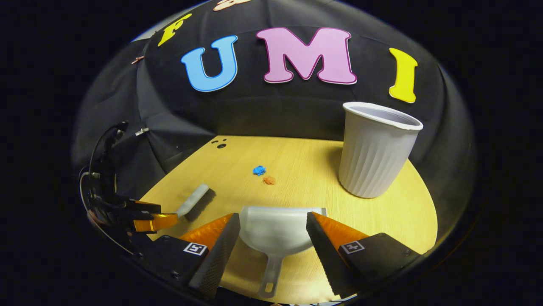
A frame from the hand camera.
In this picture, how far from the camera is the dustpan at (x=278, y=231) in cm?
25.9 centimetres.

Say the depth of the desk at (x=305, y=170). Answer in cm.
44.7 centimetres.

Give the depth of the bin at (x=375, y=153) relative to the camera. Answer in cm.
22.5 centimetres.

How much greater is the camera distance to the spot at (x=260, y=140) than to the spot at (x=317, y=112) in cm?
14.2 centimetres.

how far away is the spot at (x=317, y=112) from the spot at (x=260, y=140)
Answer in cm.
31.3 centimetres.

what's the real distance the spot at (x=194, y=177) to the bin at (x=375, y=153)
Answer in cm.
56.6 centimetres.

